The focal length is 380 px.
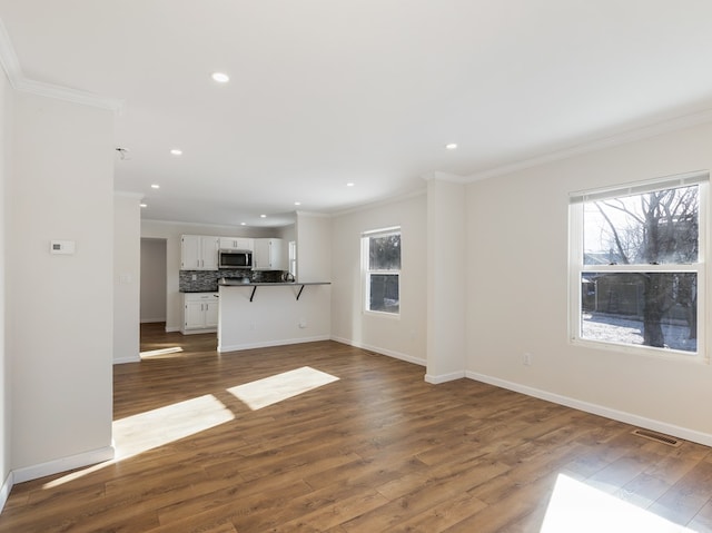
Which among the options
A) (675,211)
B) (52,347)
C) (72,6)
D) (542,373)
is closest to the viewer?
(72,6)

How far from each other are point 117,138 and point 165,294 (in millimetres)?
7329

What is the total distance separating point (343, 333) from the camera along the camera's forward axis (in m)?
7.09

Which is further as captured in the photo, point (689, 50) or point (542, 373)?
point (542, 373)

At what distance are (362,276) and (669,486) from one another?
4.79 meters

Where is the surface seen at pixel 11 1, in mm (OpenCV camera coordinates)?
(-1490, -1146, 1646)

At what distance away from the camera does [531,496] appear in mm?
2188

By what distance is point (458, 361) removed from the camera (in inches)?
183

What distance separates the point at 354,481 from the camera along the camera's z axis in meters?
2.35

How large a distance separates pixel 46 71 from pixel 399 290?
4612 millimetres

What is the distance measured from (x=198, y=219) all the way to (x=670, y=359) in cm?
795

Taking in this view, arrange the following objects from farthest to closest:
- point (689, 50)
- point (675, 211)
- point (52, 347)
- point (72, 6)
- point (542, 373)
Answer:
point (542, 373) → point (675, 211) → point (52, 347) → point (689, 50) → point (72, 6)

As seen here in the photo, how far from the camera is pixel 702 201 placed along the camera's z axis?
112 inches

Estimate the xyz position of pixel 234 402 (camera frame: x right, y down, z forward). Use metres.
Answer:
(-1.22, 1.36, 3.81)

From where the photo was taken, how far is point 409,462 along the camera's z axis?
2582 millimetres

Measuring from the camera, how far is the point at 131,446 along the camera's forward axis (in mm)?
2797

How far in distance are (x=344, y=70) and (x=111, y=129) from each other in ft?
5.45

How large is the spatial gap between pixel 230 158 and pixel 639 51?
335 cm

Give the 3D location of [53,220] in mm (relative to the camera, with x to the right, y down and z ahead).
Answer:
(-1897, -286, 2389)

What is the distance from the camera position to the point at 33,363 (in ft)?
7.61

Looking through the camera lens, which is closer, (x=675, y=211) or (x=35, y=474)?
(x=35, y=474)

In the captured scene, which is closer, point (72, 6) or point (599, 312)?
point (72, 6)

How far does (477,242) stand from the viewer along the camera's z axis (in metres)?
4.54
